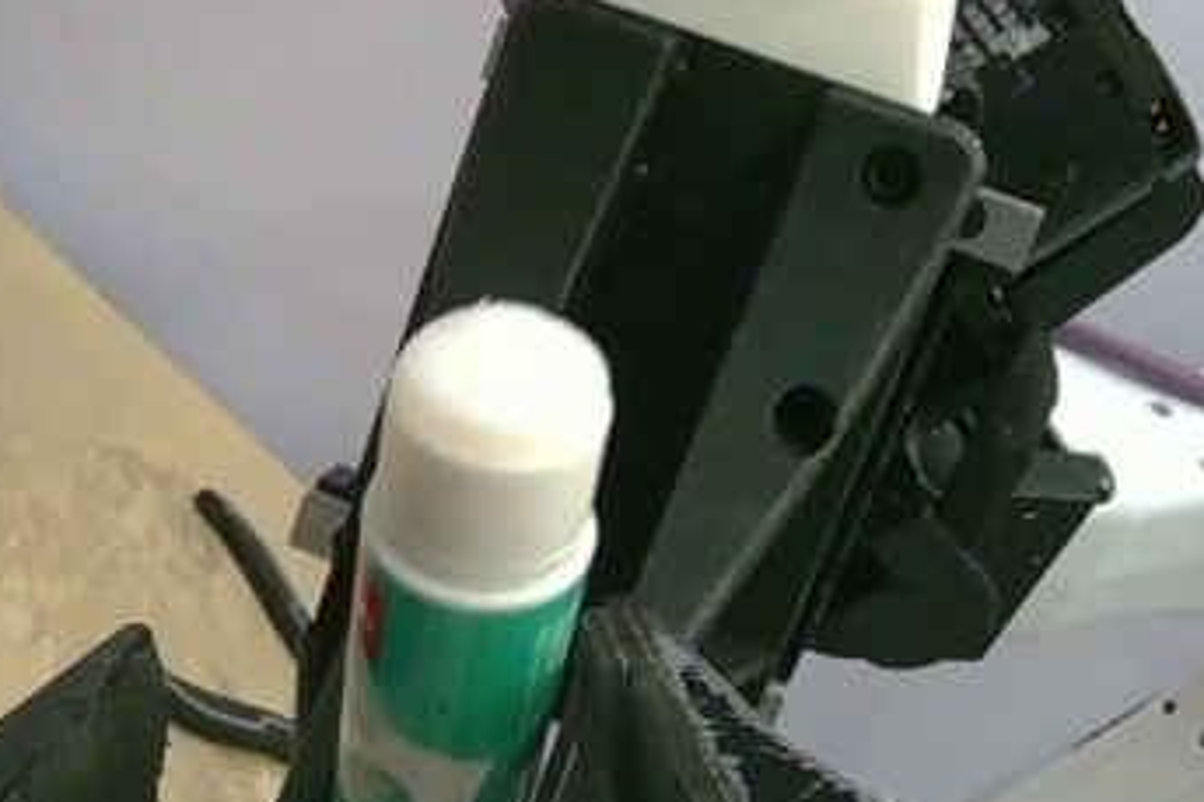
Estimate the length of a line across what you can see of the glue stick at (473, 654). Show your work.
Physical span: about 1.8 cm
Opposite edges: (347, 637), (562, 667)
Span in pixels = sqrt((562 - 347)^2 + (667 - 637)^2) = 217 px
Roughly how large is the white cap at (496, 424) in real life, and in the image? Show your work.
Physical span: about 2.1 cm
Opposite edges: (466, 586), (518, 307)
Span in pixels = sqrt((518 - 466)^2 + (586 - 307)^2) = 284 px
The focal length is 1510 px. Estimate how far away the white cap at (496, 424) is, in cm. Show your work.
Distance from the camera = focal length * physical span / span in pixels = 1510 * 2.1 / 284 = 11.2 cm
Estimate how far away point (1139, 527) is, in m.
0.354
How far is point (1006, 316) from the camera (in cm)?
30.2
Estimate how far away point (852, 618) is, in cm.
32.2
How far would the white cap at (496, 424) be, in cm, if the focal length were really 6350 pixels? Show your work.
Distance from the camera = focal length * physical span / span in pixels = 6350 * 2.1 / 284 = 47.0 cm
